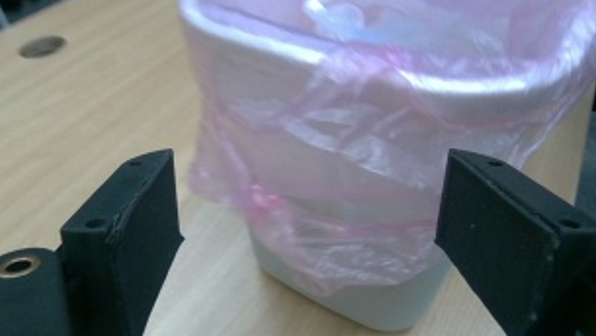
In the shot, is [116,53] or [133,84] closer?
[133,84]

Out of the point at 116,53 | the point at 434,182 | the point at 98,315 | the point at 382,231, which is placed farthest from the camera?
the point at 116,53

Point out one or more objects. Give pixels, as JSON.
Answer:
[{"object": "lined bin", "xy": [370, 135]}]

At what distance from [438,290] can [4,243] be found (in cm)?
26.5

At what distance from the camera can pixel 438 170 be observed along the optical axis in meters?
0.124

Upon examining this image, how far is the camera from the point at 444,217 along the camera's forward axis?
105 mm

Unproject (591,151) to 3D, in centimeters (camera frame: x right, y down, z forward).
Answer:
(84.1, -4.7, 125.9)

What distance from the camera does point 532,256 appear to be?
0.248 ft

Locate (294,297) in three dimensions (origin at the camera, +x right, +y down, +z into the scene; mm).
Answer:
(-2, 72, 235)

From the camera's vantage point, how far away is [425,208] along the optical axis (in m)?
0.137

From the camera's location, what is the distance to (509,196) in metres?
0.083

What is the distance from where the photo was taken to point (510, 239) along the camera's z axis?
8.1 centimetres

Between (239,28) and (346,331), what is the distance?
163 millimetres

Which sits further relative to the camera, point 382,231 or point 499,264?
point 382,231

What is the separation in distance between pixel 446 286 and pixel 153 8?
46.1 centimetres

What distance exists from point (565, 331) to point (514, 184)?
0.091 ft

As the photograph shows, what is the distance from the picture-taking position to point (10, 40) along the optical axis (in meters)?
0.472

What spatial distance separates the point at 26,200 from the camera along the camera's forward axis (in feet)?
0.952
